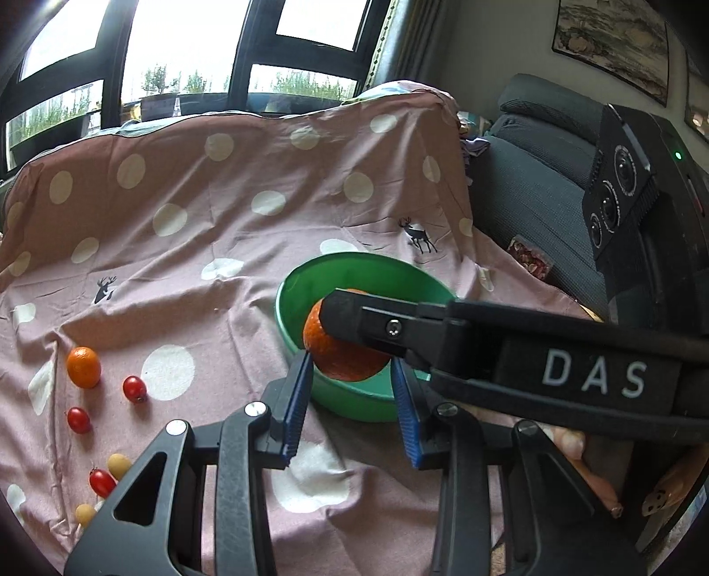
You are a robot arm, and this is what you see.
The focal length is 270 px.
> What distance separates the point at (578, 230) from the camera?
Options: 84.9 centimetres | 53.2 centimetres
53.2 centimetres
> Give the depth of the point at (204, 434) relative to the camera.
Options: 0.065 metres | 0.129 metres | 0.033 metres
0.065 metres
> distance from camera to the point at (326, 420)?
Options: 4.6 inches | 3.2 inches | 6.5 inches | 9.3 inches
9.3 inches
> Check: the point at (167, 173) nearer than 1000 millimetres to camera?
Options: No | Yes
Yes
